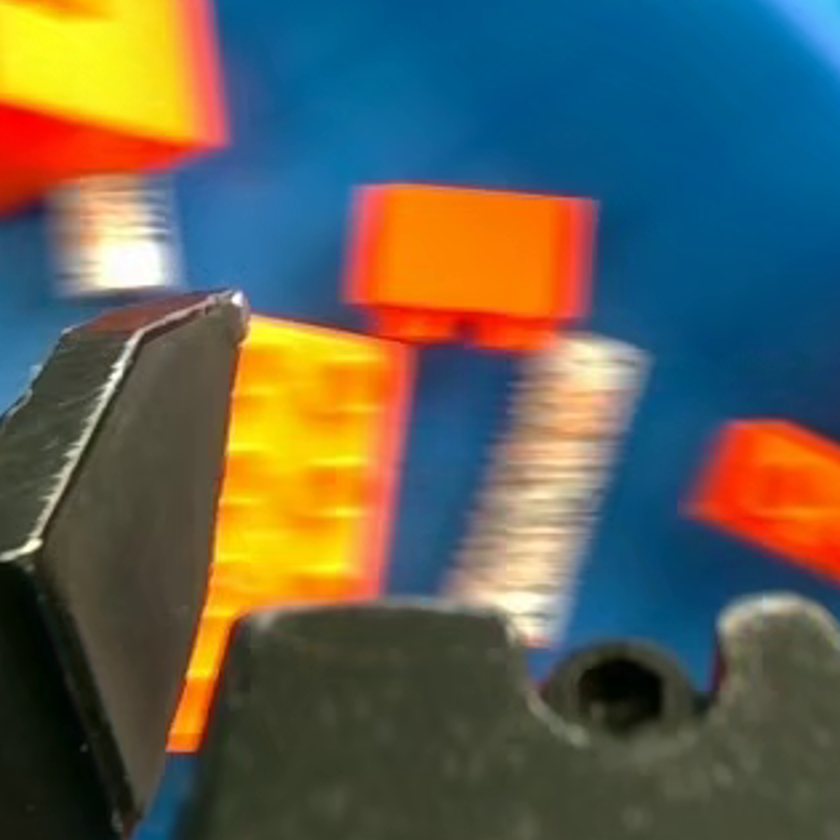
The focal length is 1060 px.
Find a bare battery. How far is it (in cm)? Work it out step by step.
Position in the image: (548, 481)
Edge pixels: (488, 464), (599, 501)
Apparent size = √((599 − 488)² + (501 − 464)²) = 117 px
Real size ≈ 1.6 cm
Distance from the camera = focal length × real size / apparent size = 1060 × 1.6 / 117 = 14.5 cm
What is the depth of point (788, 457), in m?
0.14
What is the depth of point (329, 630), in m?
0.06
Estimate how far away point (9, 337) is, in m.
0.16
